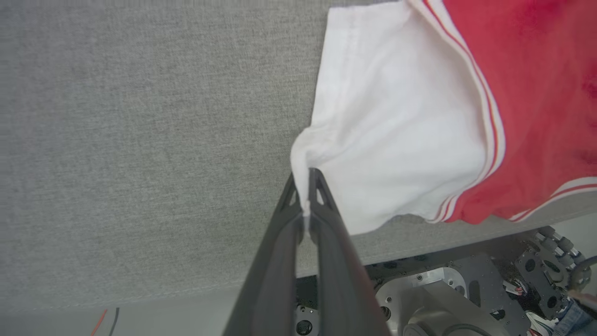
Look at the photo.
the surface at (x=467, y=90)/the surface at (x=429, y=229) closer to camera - the surface at (x=467, y=90)
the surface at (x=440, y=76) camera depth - 14 centimeters
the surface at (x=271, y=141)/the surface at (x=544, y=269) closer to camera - the surface at (x=271, y=141)
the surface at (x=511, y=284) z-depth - 39 centimeters
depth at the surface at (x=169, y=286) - 14 centimeters
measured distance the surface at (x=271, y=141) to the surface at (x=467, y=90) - 12 centimeters
